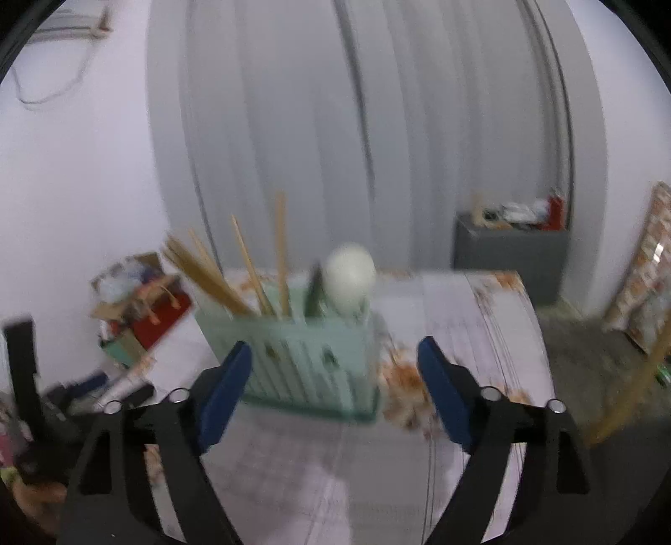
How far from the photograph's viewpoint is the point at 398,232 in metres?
1.189

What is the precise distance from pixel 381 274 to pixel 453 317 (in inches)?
8.32

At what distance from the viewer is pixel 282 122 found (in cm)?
107.0

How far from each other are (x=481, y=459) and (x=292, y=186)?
1.300m

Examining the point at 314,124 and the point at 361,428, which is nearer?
the point at 361,428

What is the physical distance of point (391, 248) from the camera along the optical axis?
4.032 feet

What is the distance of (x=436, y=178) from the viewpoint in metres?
1.071

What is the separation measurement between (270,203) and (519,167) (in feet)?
4.354

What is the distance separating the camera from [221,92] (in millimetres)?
1011

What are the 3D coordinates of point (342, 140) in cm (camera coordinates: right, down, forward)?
(4.2, -61.8, 105.3)

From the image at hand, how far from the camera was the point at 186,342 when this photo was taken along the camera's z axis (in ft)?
1.424

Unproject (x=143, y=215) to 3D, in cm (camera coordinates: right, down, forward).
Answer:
(-101.8, -32.9, 108.4)

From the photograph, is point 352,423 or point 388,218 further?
point 388,218

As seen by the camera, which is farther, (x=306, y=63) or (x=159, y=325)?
(x=159, y=325)

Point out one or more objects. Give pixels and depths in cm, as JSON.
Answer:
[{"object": "holder", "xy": [293, 352], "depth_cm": 22.6}, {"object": "grey cabinet", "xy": [512, 255], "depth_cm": 88.6}, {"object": "ladle", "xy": [349, 281], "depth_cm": 22.0}]

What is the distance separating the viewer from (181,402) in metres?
0.068

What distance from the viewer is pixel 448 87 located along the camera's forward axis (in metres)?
0.851

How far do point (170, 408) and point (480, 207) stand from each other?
1194mm
